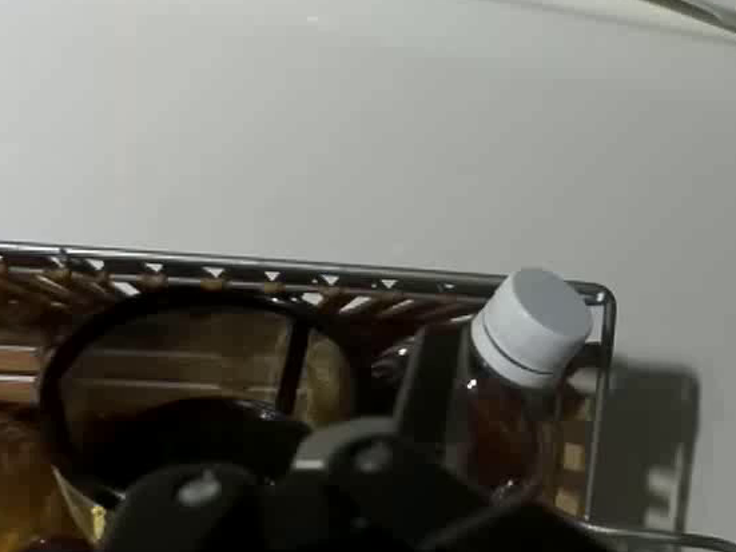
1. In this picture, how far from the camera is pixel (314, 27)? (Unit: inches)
15.6
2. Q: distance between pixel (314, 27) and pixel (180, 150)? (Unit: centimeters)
7.2
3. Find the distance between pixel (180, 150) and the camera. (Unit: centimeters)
40.5
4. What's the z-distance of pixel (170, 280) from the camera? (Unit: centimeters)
31.8
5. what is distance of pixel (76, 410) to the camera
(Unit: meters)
0.300
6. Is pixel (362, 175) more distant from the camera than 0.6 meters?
no
